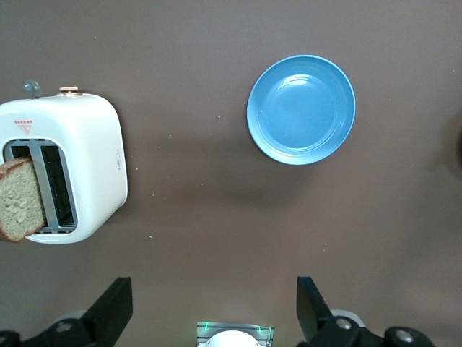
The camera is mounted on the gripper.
To tow the toaster at x=69, y=133 toward the nearer side edge of the picture, do you pull it right?
A. no
B. yes
-> A.
Which way does the bread slice at x=22, y=206 travel if it's shoved outward, away from the photo's middle, right or left?
A. right
B. left
-> B.
